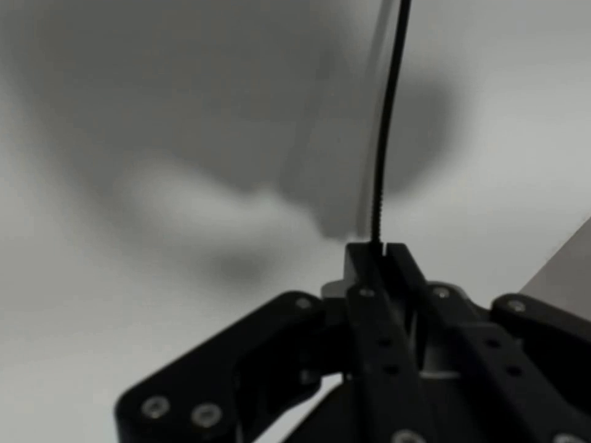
Question: Checking: how far is point (578, 80) from my camera right now?
(A) 18.1 cm
(B) 9.4 cm
(C) 4.8 cm
(D) 35.0 cm
Answer: (A) 18.1 cm

Question: Can you tell how far point (427, 119) is from the camera?
(A) 18.5 cm
(B) 8.9 cm
Answer: (A) 18.5 cm

Question: Depth of point (574, 275) from the viewer?
(A) 2.6 cm
(B) 5.1 cm
(C) 10.0 cm
(D) 19.7 cm
Answer: (D) 19.7 cm

Question: What is the direct line distance between point (574, 275) and point (578, 80)?
(A) 31.3 cm
(B) 16.1 cm
(C) 4.2 cm
(D) 8.2 cm
Answer: (D) 8.2 cm

Question: Give me the depth of point (462, 188).
(A) 19.1 cm
(B) 36.8 cm
(C) 135.8 cm
(D) 70.7 cm
Answer: (A) 19.1 cm

Question: Which of point (392, 333) and point (399, 246) is at the greater distance from the camera?
(A) point (399, 246)
(B) point (392, 333)
Answer: (A) point (399, 246)

